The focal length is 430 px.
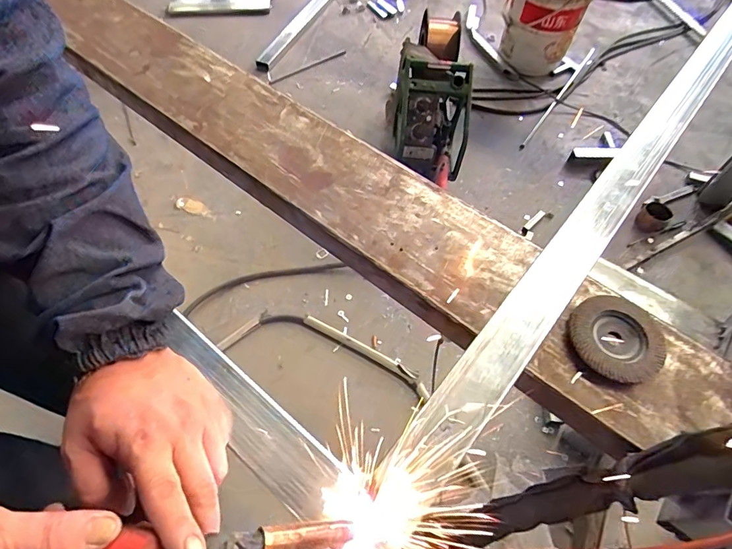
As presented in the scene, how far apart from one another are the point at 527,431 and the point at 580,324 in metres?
0.781

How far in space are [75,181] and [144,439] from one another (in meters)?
0.179

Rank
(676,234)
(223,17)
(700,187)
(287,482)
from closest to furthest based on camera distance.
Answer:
1. (287,482)
2. (676,234)
3. (700,187)
4. (223,17)

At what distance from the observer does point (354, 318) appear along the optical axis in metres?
1.249

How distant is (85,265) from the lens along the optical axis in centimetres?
30.2

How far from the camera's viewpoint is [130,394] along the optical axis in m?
0.301

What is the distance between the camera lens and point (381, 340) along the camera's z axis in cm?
121.9

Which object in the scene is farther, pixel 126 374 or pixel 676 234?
pixel 676 234

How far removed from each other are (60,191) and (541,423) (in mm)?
1159

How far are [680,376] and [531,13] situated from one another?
68.15 inches

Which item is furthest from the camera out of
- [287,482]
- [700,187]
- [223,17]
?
[223,17]

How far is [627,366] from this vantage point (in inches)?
17.35

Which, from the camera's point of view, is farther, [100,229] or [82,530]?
[100,229]

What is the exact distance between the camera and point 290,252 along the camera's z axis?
1.358 metres

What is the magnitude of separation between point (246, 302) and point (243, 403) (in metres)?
0.933

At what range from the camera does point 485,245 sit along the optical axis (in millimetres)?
526

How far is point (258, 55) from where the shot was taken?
2138mm

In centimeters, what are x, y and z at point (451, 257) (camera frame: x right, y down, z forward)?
(10.1, -2.0, 51.4)

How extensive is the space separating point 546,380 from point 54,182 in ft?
1.489

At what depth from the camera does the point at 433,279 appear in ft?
1.621

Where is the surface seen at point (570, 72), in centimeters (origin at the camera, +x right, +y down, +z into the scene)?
(92.8, -91.7, 196.5)

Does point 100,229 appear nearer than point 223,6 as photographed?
Yes

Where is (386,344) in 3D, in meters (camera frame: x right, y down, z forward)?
(0.058, 0.195, 1.215)
